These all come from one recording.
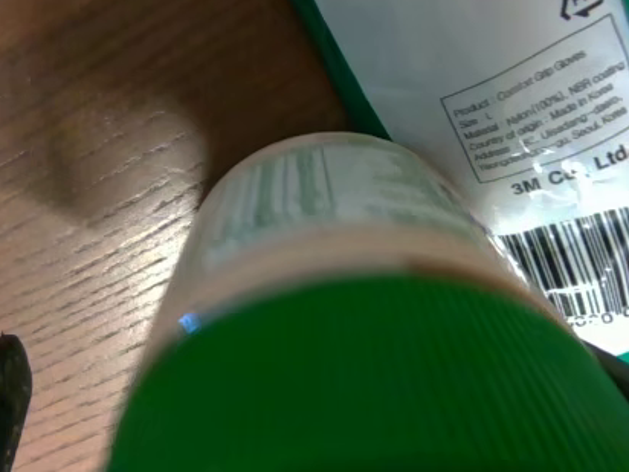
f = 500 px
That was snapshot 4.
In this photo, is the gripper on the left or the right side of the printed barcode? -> Left
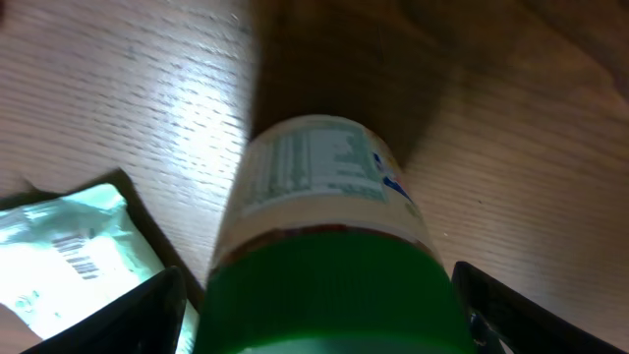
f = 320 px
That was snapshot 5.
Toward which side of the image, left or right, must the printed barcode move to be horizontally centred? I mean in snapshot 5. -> Right
